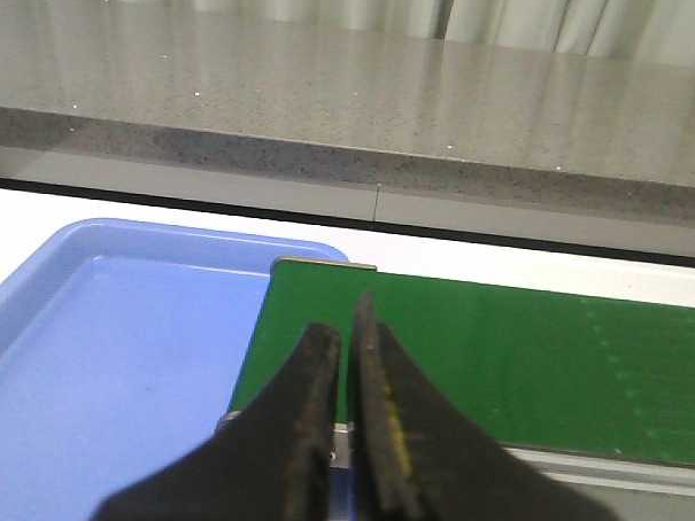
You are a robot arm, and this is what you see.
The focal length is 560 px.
Which is nearer to us in this shot, the spot at pixel x=91, y=323 or the green conveyor belt at x=486, y=359? Reply in plain English.
=> When the spot at pixel x=91, y=323 and the green conveyor belt at x=486, y=359 are compared by distance to the camera, the closer is the green conveyor belt at x=486, y=359.
Please identify which of the spot at pixel x=62, y=79 and the blue tray at x=108, y=347 is nearest the camera. Reply in plain English.
=> When the spot at pixel x=62, y=79 and the blue tray at x=108, y=347 are compared by distance to the camera, the closer is the blue tray at x=108, y=347.
Tell me if the spot at pixel x=336, y=254 is nearer to the camera than 1000 millimetres. Return a boolean.
=> True
please estimate depth for the spot at pixel x=568, y=45
No need to be exact. Reply in plain English.
=> Relative to the camera, the spot at pixel x=568, y=45 sits at a depth of 1050 millimetres.
Tell me which of the spot at pixel x=295, y=184 and the spot at pixel x=279, y=461 is more distant from the lens. Reply in plain English.
=> Depth comparison of the spot at pixel x=295, y=184 and the spot at pixel x=279, y=461: the farther is the spot at pixel x=295, y=184.
distance from camera to the spot at pixel x=180, y=209? No need to be exact. Reply in plain English.
=> In camera coordinates, the spot at pixel x=180, y=209 has a depth of 618 millimetres.
Measure how far the green conveyor belt at x=486, y=359 and the blue tray at x=108, y=347 are from each other. No need to be exact. Reply in plain English.
=> The real-world distance between the green conveyor belt at x=486, y=359 and the blue tray at x=108, y=347 is approximately 275 millimetres.
